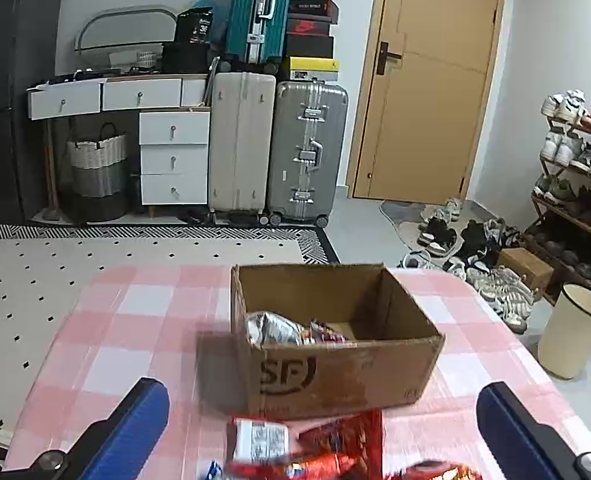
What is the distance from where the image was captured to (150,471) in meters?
0.345

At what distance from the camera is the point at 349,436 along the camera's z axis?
35.6cm

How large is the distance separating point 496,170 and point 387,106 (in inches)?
44.40

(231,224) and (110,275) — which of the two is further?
(231,224)

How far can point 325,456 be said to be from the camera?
33.4 cm

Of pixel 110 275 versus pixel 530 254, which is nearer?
pixel 110 275

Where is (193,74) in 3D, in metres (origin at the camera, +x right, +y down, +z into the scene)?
(-0.595, -0.959, 1.947)

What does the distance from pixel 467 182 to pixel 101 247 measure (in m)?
2.944

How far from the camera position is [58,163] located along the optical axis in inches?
82.94

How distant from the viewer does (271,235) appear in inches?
92.38

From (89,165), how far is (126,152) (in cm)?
26.0

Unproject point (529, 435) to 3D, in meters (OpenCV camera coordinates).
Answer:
(0.057, 0.047, 0.069)

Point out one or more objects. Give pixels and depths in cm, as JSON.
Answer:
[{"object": "cream bin", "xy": [574, 338], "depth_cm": 124.2}, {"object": "silver packet", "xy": [273, 329], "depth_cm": 49.7}, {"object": "pink checked tablecloth", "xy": [140, 320], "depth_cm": 60.4}, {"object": "open cardboard box", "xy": [339, 374], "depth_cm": 42.6}]

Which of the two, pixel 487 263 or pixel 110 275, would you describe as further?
pixel 487 263

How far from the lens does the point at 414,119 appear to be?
2.799 metres

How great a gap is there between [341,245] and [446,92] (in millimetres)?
1628

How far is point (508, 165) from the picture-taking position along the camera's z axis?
8.905 ft

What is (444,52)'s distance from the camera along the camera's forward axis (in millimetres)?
2584
